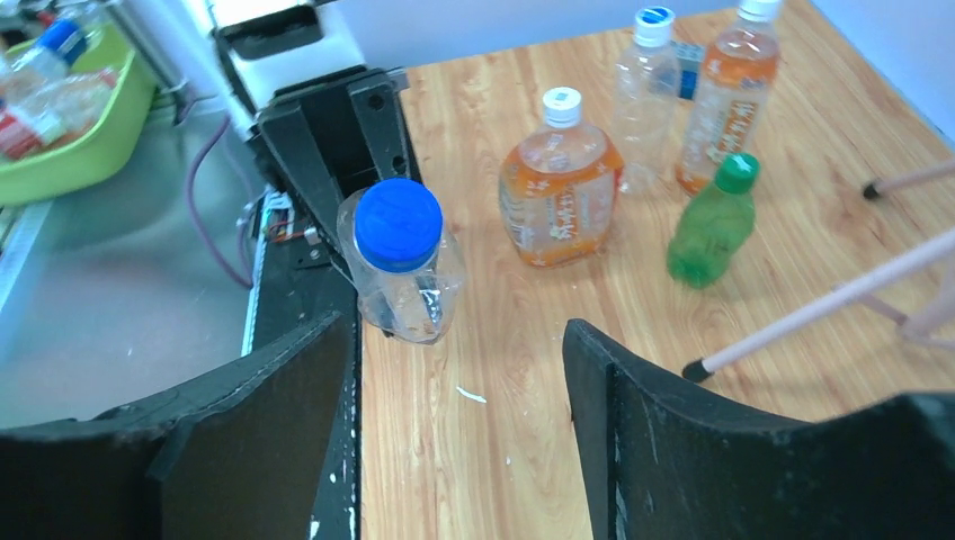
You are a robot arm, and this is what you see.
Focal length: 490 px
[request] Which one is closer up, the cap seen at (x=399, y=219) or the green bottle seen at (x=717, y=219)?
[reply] Weighing the cap seen at (x=399, y=219) against the green bottle seen at (x=717, y=219) for camera distance, the nearer is the cap.
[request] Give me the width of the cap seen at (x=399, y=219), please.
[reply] The breadth of the cap seen at (x=399, y=219) is about 2.9 centimeters.
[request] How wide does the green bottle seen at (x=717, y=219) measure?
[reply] The real-world width of the green bottle seen at (x=717, y=219) is close to 5.8 centimeters.
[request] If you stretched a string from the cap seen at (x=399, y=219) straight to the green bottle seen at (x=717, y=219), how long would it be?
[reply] The Euclidean distance from the cap seen at (x=399, y=219) to the green bottle seen at (x=717, y=219) measures 35.2 centimeters.
